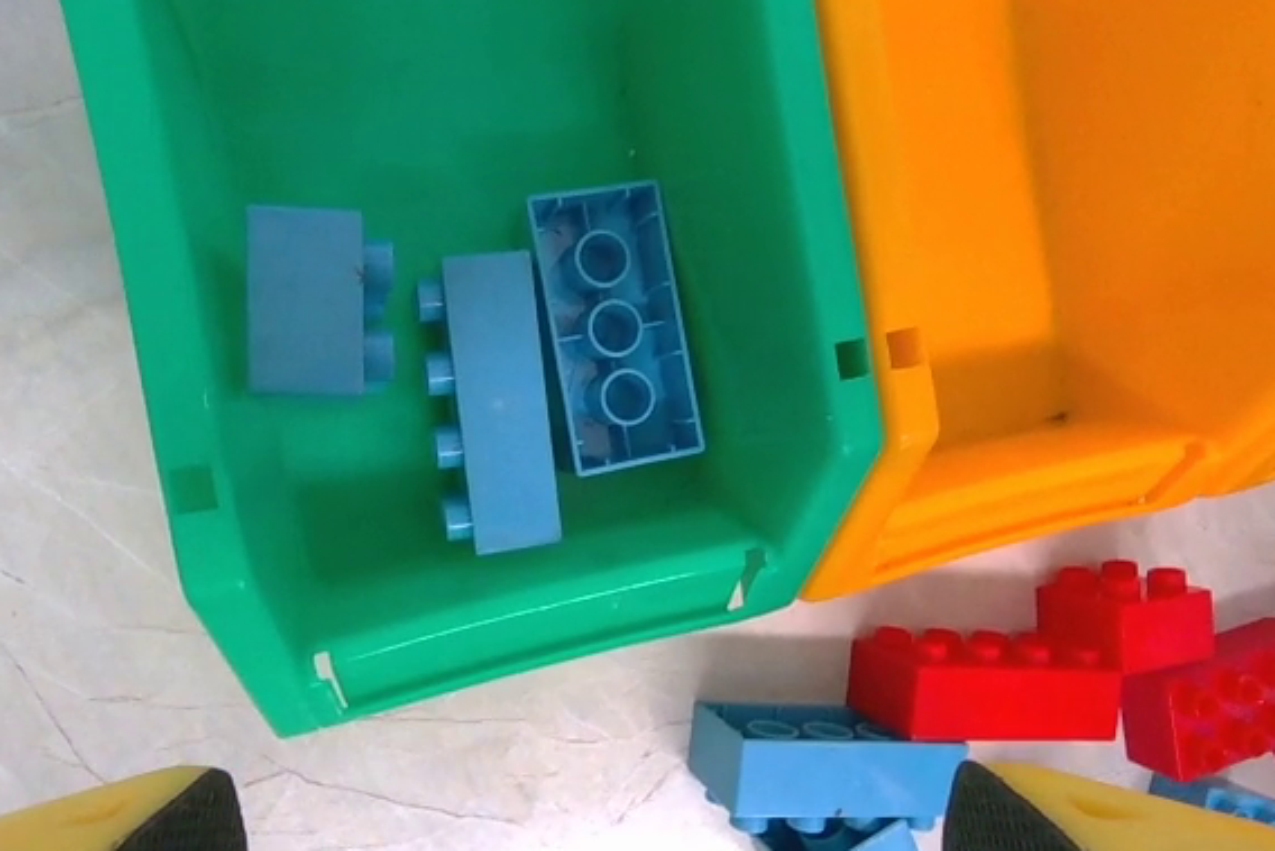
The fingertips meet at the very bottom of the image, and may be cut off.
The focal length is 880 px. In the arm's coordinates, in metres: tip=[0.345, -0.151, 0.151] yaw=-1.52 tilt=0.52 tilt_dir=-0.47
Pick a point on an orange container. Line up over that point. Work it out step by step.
Orange container: pixel (1004, 207)
Spot straight below the gripper: (470, 649)
Offset right in the image ≈ 0.158 m
Offset up in the image ≈ 0.110 m
Image right, in the arm's axes = (cos(yaw), sin(yaw)) = (cos(-1.52), sin(-1.52)) = (0.051, -0.999)
Image up, in the arm's axes = (-sin(yaw), cos(yaw)) = (0.999, 0.051)
Move = offset right × image right + offset up × image up = 0.158 × (0.051, -0.999) + 0.110 × (0.999, 0.051) = (0.118, -0.152) m
Goal = tip + move = (0.345, -0.151) + (0.118, -0.152) = (0.463, -0.303) m
Distance to move = √(0.118² + (-0.152)²) = 0.192 m
Already lined up (within 0.02 m)? 0.192 ≥ 0.02, so no
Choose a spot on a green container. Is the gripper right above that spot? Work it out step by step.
Green container: pixel (510, 611)
Spot straight below the gripper: (470, 649)
Offset right in the image ≈ 0.007 m
Offset up in the image ≈ 0.008 m
Image right, in the arm's axes = (cos(yaw), sin(yaw)) = (cos(-1.52), sin(-1.52)) = (0.051, -0.999)
Image up, in the arm's axes = (-sin(yaw), cos(yaw)) = (0.999, 0.051)
Move = offset right × image right + offset up × image up = 0.007 × (0.051, -0.999) + 0.008 × (0.999, 0.051) = (0.008, -0.007) m
Goal = tip + move = (0.345, -0.151) + (0.008, -0.007) = (0.353, -0.158) m
Distance to move = √(0.008² + (-0.007)²) = 0.011 m
Lined up (within 0.02 m)? 0.011 < 0.02, so yes
